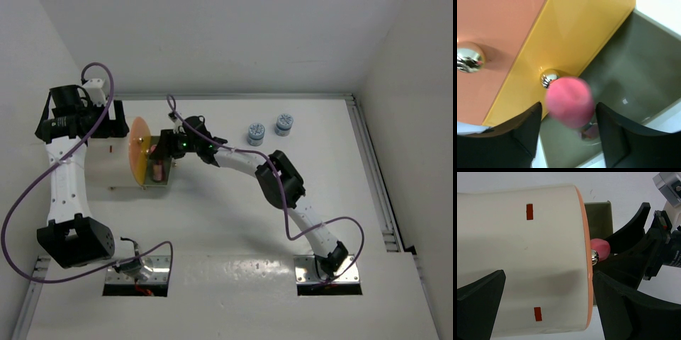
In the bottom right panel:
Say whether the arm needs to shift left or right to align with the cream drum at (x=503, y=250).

left

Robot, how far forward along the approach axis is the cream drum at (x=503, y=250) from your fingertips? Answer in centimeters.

3.0

